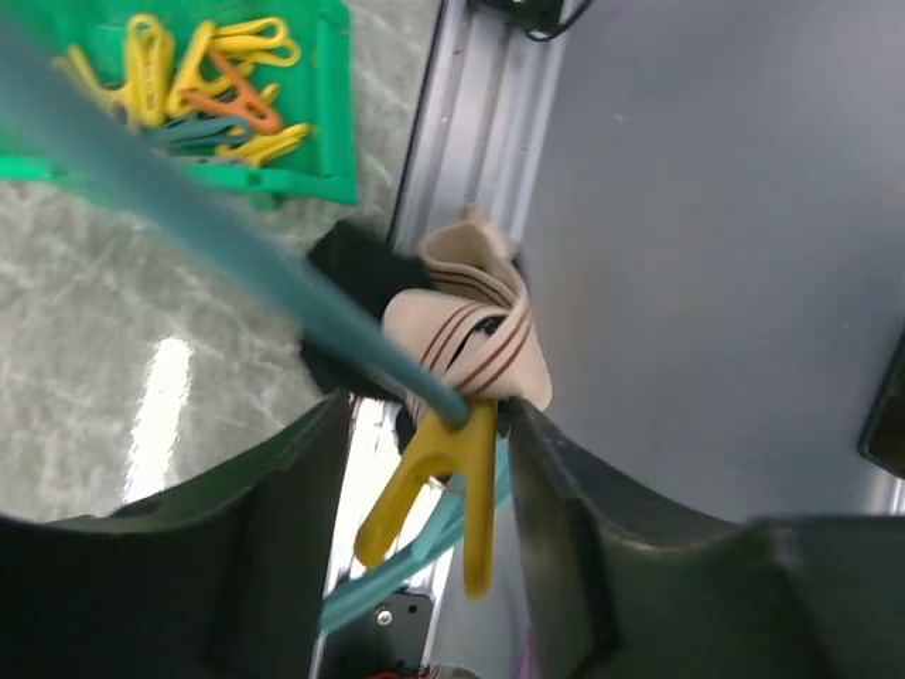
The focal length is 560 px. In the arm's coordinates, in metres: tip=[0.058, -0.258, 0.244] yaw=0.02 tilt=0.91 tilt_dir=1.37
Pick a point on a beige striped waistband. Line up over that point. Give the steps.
Beige striped waistband: pixel (474, 326)
Going straight down, the gripper lands at: (428, 408)
Gap right in the picture ≈ 0.017 m
Gap up in the picture ≈ 0.023 m
Picture right, in the arm's axes = (cos(yaw), sin(yaw)) = (cos(0.02), sin(0.02)) = (1.000, 0.020)
Picture up, in the arm's axes = (-sin(yaw), cos(yaw)) = (-0.020, 1.000)
Move = gap right × picture right + gap up × picture up = 0.017 × (1.000, 0.020) + 0.023 × (-0.020, 1.000) = (0.017, 0.023) m
New position = tip + move = (0.058, -0.258) + (0.017, 0.023) = (0.075, -0.235) m
Length of the move = √(0.017² + 0.023²) = 0.029 m
Lined up before moving (within 0.02 m)? 0.029 ≥ 0.02, so no
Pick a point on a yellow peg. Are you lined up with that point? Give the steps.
Yellow peg: pixel (453, 467)
Going straight down, the gripper lands at: (428, 408)
Gap right in the picture ≈ 0.008 m
Gap up in the picture ≈ -0.016 m
Picture right, in the arm's axes = (cos(yaw), sin(yaw)) = (cos(0.02), sin(0.02)) = (1.000, 0.020)
Picture up, in the arm's axes = (-sin(yaw), cos(yaw)) = (-0.020, 1.000)
Move = gap right × picture right + gap up × picture up = 0.008 × (1.000, 0.020) + (-0.016) × (-0.020, 1.000) = (0.008, -0.016) m
New position = tip + move = (0.058, -0.258) + (0.008, -0.016) = (0.066, -0.274) m
Length of the move = √(0.008² + (-0.016)²) = 0.018 m
Lined up (within 0.02 m)? 0.018 < 0.02, so yes
